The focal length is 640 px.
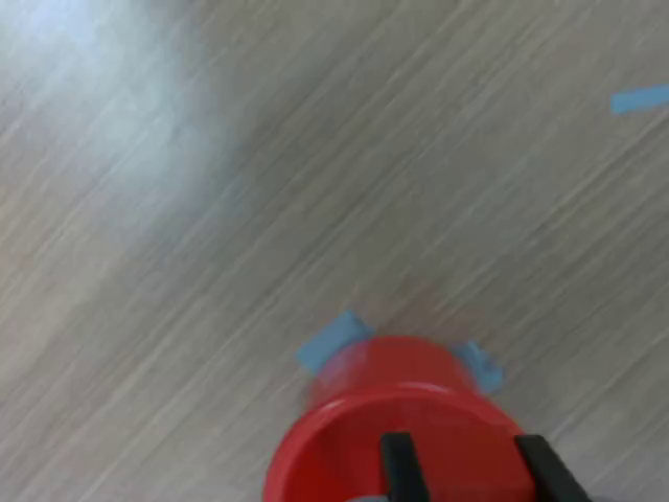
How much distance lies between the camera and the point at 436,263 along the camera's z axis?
271 millimetres

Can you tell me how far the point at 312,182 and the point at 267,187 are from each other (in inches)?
0.75

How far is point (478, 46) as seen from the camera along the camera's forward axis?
9.93 inches

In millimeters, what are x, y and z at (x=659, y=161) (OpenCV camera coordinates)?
(130, -36, 258)

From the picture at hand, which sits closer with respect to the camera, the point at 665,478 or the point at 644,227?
the point at 644,227

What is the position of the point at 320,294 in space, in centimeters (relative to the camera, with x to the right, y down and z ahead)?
(-0.6, 1.8, 27.6)

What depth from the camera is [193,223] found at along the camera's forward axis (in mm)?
272

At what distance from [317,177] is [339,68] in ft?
0.145

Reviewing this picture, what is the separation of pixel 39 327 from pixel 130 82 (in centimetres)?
11.5

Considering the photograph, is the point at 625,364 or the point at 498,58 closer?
the point at 498,58

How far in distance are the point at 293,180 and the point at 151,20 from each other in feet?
0.275

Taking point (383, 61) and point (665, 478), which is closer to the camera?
point (383, 61)

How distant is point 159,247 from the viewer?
10.82 inches

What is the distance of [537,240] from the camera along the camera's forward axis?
0.266 metres

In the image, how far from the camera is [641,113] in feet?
0.834

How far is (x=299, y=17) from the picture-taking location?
253mm

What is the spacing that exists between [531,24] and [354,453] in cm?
19.3

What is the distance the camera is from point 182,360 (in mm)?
285

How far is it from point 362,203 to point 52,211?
0.431 ft

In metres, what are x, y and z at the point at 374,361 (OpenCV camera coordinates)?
(0.015, 0.040, 0.237)

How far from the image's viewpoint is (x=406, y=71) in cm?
25.5
